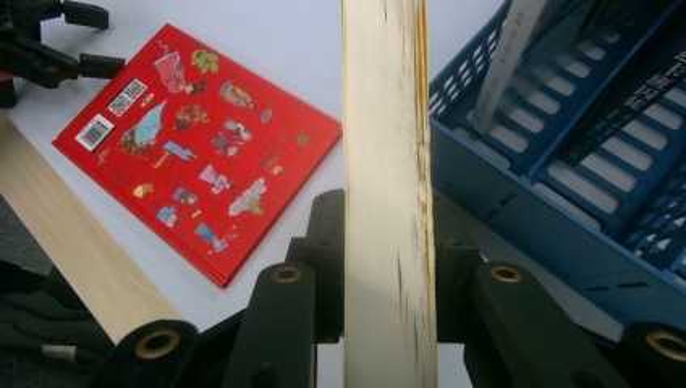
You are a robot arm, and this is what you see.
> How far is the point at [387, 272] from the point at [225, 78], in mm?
335 millimetres.
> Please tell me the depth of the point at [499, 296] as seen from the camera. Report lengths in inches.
2.5 inches.
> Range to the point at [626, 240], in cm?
24.6 centimetres.
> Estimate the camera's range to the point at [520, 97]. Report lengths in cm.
29.3 centimetres.
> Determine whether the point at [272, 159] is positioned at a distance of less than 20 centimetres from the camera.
Nope.
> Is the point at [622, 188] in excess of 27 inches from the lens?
Nope.
